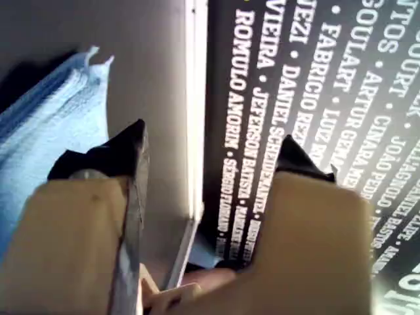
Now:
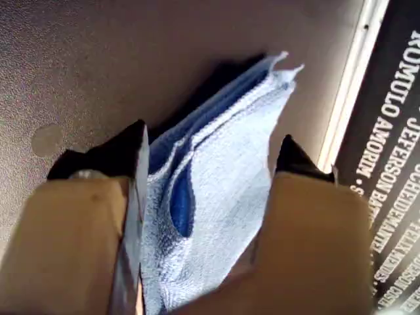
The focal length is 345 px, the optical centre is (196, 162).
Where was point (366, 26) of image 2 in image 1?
[193, 10]
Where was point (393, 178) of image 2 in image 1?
[256, 144]
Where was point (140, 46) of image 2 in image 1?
out of view
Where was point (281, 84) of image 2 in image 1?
[93, 80]
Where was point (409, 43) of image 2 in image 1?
[236, 21]
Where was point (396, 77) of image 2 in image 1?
[234, 53]
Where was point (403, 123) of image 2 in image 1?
[251, 94]
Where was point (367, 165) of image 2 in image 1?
[233, 137]
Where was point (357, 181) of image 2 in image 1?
[228, 153]
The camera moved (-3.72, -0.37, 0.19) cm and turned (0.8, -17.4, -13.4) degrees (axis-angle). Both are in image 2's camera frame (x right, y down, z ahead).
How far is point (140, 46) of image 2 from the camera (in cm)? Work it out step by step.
Match in image 1: out of view, so can't triangulate
Depth ≈ 14.4 cm
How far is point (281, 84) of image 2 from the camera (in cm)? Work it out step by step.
Match in image 1: (93, 80)
Lens distortion: small
With the camera's turn undone = (93, 80) rotated by (-0.8, 17.4, 13.4) degrees = (220, 79)
Parallax in x = 220 − 281 = -61 px
Pixels from centre = 220 − 196 = 24 px
Depth = (focal length × move right − pixels from centre × move ahead) / parallax = (345 × (-3.72) − 24 × 0.19) / (-61) = (-1283.4 − 4.56) / (-61) = -1287.96 / (-61) = 21.1 cm
